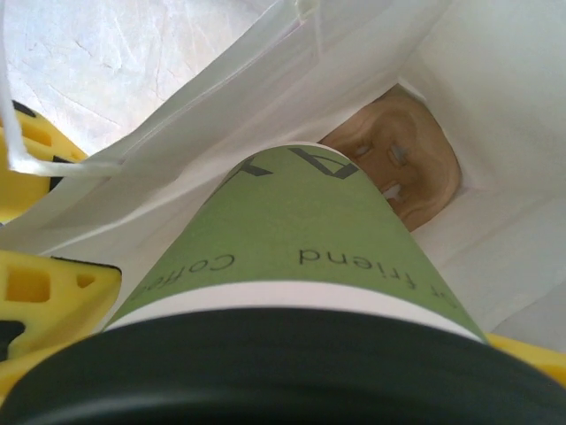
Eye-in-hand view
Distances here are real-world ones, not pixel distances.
- How far apart, point to point, are point (167, 297) and point (118, 55)? Tell me briefly.
- About 364 mm, straight-line.
- please estimate depth for point (19, 367)
Tell me briefly.
- Close to 70 mm.
- Camera-to-point (42, 289) range? Tell me briefly.
- Looks like 88 mm.
- Depth estimate for point (118, 55), please. Tell me briefly.
- Somewhere near 350 mm.
- Which one is less deep in the scene, point (273, 334) or point (159, 48)? Answer in a sentence.
- Point (273, 334) is closer to the camera.
